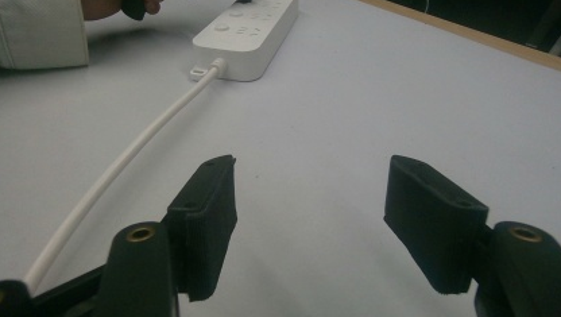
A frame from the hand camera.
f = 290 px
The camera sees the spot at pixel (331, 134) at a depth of 9.2 inches.
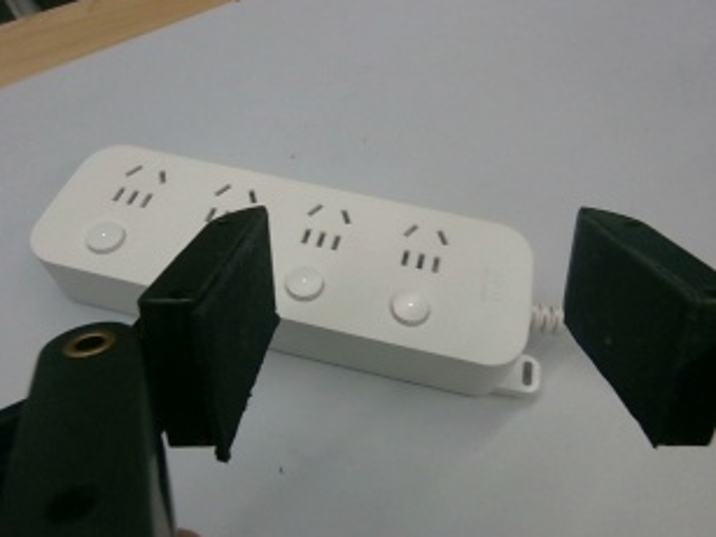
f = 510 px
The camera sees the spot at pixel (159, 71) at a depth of 12.6 inches.
